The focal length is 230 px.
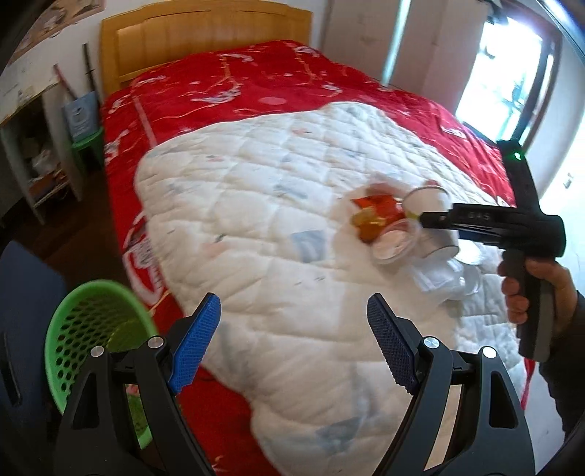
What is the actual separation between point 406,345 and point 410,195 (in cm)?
23.2

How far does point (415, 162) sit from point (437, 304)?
40.3 centimetres

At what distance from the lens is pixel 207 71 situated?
89.9cm

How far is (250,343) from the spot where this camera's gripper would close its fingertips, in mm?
76

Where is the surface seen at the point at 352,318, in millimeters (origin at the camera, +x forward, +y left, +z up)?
(191, -53, -74)

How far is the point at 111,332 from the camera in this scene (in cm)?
32.2

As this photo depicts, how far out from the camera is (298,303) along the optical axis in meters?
0.192

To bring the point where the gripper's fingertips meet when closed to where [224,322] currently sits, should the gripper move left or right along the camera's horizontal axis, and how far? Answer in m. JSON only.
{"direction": "left", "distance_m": 0.061}

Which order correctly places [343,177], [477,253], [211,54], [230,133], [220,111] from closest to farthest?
1. [477,253]
2. [343,177]
3. [230,133]
4. [220,111]
5. [211,54]

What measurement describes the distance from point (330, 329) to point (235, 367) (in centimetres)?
8.9

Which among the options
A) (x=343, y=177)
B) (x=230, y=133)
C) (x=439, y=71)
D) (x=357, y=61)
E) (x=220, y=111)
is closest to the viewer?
(x=343, y=177)

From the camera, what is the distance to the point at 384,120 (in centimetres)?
66.1

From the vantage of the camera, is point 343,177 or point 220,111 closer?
point 343,177

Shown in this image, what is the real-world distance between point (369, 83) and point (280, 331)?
1.535m

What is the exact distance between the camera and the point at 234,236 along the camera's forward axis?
23.3 centimetres

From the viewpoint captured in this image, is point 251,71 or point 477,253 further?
point 251,71

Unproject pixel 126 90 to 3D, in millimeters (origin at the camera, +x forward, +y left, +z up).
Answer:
(814, 960, 835)

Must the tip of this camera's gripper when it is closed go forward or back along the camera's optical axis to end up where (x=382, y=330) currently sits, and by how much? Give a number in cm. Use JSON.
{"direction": "back", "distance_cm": 3.8}

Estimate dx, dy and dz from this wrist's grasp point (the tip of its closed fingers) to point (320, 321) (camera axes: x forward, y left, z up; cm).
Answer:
(5.5, -2.3, -3.9)

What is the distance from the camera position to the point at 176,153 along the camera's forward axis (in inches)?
13.84

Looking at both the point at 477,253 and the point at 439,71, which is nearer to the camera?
the point at 477,253

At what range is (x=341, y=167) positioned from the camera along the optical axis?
1.272 feet

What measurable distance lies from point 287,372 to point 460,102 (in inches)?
81.53

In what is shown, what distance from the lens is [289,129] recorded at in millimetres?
452

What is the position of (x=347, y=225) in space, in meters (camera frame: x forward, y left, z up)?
(0.286, -0.069, 0.015)

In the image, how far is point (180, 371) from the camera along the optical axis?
0.206 feet

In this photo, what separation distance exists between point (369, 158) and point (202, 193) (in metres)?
0.330
